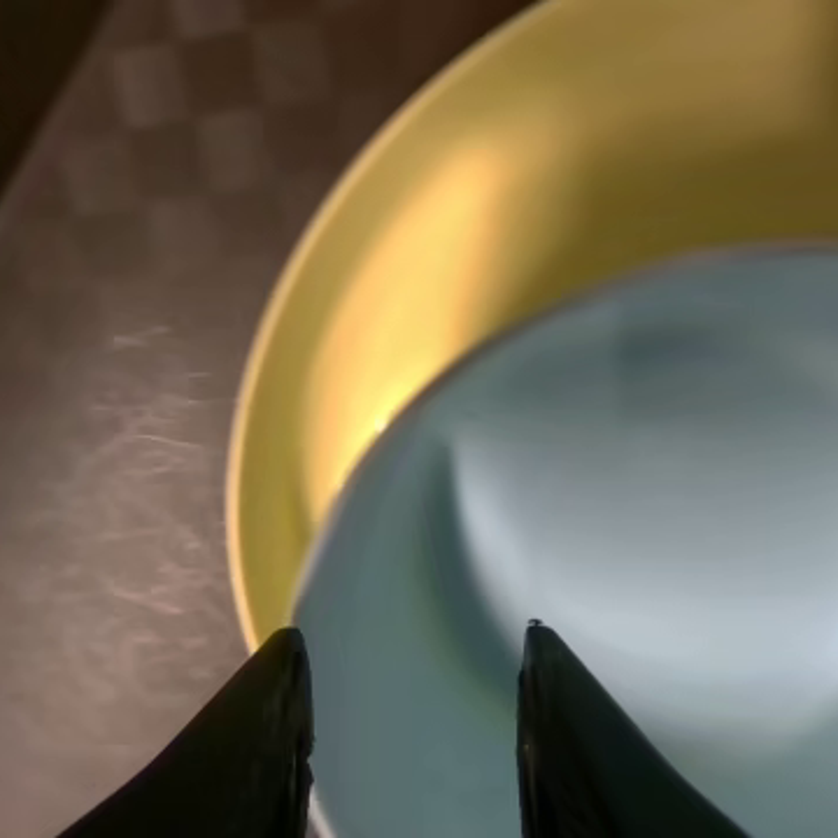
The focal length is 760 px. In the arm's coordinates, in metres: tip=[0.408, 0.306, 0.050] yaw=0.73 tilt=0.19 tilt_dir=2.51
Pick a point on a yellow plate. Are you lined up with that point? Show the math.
Yellow plate: at (652, 129)
Spot straight below the gripper: (415, 545)
Gap right in the image ≈ 0.039 m
Gap up in the image ≈ 0.074 m
Image right, in the arm's axes = (cos(yaw), sin(yaw)) = (cos(0.73), sin(0.73)) = (0.745, 0.667)
Image up, in the arm's axes = (-sin(yaw), cos(yaw)) = (-0.667, 0.745)
Move = gap right × image right + gap up × image up = 0.039 × (0.745, 0.667) + 0.074 × (-0.667, 0.745) = (-0.020, 0.081) m
New position = tip + move = (0.408, 0.306) + (-0.020, 0.081) = (0.388, 0.387) m
Length of the move = √((-0.020)² + 0.081²) = 0.083 m
Lined up (within 0.02 m)? 0.083 ≥ 0.02, so no
